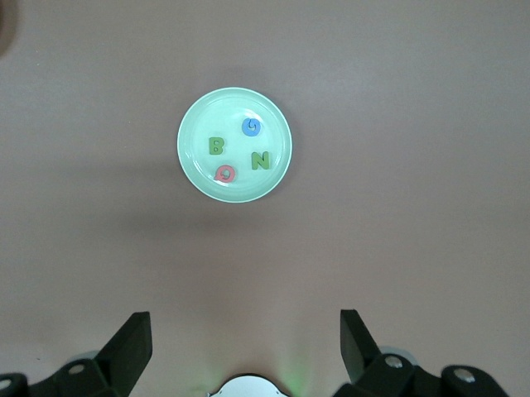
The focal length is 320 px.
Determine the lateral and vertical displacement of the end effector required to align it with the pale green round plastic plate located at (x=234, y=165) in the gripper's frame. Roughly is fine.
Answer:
4 cm left; 7 cm up
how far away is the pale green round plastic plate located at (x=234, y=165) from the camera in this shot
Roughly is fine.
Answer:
58 cm
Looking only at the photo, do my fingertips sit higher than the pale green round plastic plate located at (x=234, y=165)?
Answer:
no
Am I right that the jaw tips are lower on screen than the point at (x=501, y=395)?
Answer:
no
